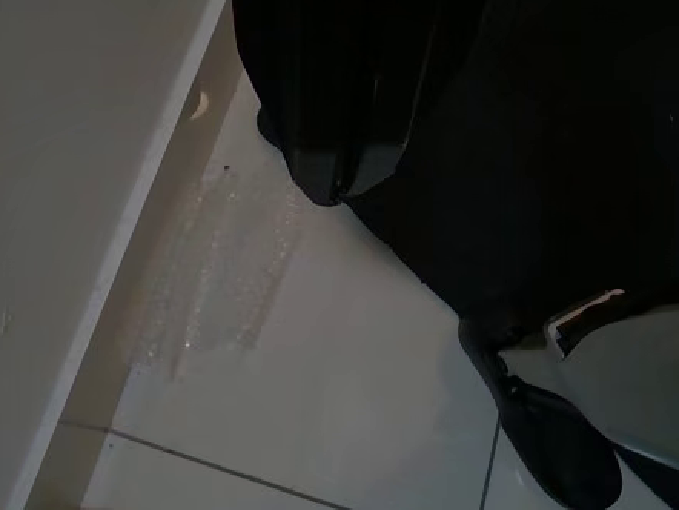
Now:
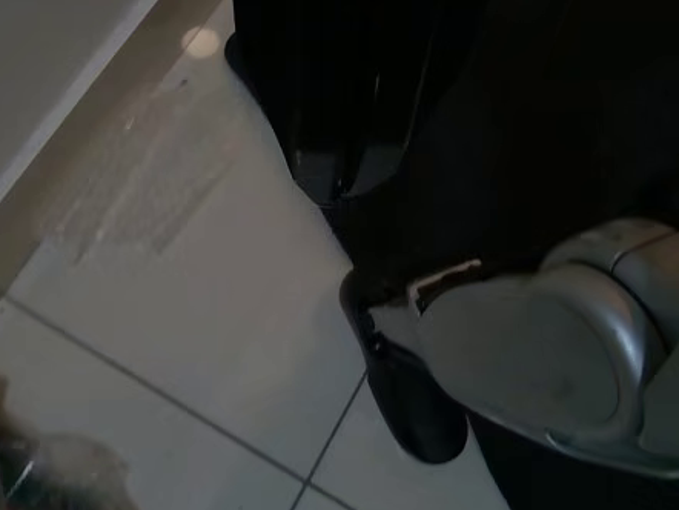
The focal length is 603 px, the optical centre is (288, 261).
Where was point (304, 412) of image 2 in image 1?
[448, 475]
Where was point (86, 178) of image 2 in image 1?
[160, 291]
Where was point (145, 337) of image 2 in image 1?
[262, 437]
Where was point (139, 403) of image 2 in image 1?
[275, 508]
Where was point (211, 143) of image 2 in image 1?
[272, 222]
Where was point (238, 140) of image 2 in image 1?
[298, 211]
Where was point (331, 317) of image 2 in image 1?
[445, 368]
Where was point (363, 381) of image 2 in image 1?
[499, 429]
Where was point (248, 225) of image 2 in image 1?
[333, 295]
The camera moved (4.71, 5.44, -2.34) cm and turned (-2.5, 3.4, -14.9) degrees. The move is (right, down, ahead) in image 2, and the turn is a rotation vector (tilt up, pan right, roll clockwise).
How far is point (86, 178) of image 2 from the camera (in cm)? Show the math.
In image 1: (160, 291)
Lens distortion: small
Without the rotation = (160, 291) rotated by (2.5, -3.4, 14.9) degrees = (122, 226)
Parallax in y = 226 - 178 = 48 px
Pixels from centre = 226 - 261 = -35 px
Depth = (focal length × move down - pixels from centre × move ahead) / parallax = (603 × 5.44 - (-35) × (-2.34)) / 48 = (3280.32 - 81.9) / 48 = 3198.42 / 48 = 66.6 cm
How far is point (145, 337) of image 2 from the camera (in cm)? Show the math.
In image 1: (262, 437)
Lens distortion: small
Without the rotation = (262, 437) rotated by (2.5, -3.4, 14.9) degrees = (186, 393)
Parallax in y = 393 - 337 = 56 px
Pixels from centre = 393 - 261 = 132 px
Depth = (focal length × move down - pixels from centre × move ahead) / parallax = (603 × 5.44 - 132 × (-2.34)) / 56 = (3280.32 - (-308.88)) / 56 = 3589.2 / 56 = 64.1 cm
